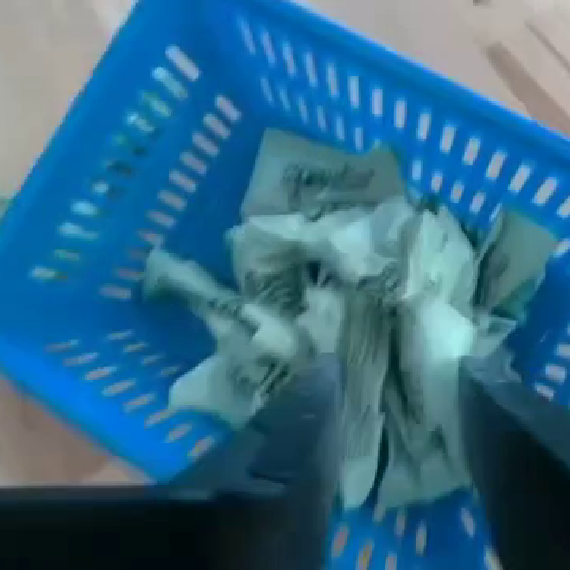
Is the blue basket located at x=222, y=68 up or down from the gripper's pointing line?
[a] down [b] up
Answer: [b] up
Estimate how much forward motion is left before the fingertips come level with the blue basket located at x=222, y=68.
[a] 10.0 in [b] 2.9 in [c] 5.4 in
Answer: [b] 2.9 in
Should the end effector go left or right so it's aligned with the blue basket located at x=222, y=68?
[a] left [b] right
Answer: [a] left
